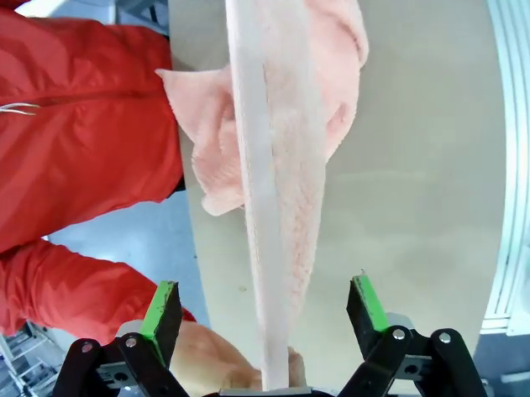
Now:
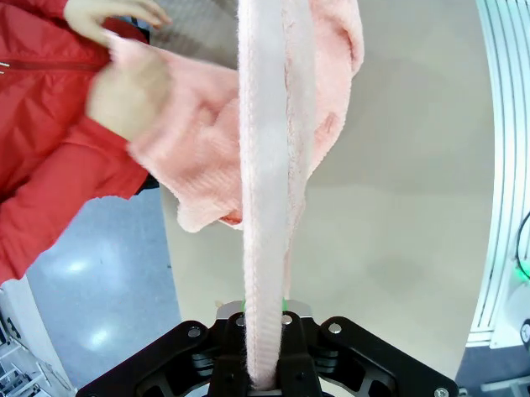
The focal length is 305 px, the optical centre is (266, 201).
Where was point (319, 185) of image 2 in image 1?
[336, 173]
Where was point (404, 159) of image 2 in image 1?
[416, 146]
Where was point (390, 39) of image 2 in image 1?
[400, 31]
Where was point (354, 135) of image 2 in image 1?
[367, 125]
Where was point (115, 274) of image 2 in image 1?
[142, 266]
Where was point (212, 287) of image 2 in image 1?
[236, 273]
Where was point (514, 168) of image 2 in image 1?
[528, 154]
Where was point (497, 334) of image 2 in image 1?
[514, 321]
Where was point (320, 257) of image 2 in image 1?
[338, 242]
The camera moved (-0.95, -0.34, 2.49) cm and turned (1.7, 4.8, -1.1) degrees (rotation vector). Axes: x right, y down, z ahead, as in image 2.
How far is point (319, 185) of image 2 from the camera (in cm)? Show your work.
Match in image 1: (336, 173)
Lens distortion: small
Corrected for the turn = (336, 173) rotated by (-1.7, -4.8, 1.1) degrees = (310, 184)
Shift in x = 310 - 319 = -9 px, too small to triangulate
Depth ≈ 47.8 cm
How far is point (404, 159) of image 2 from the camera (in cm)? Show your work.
Match in image 1: (416, 146)
Lens distortion: too large to triangulate
Depth ≈ 42.9 cm
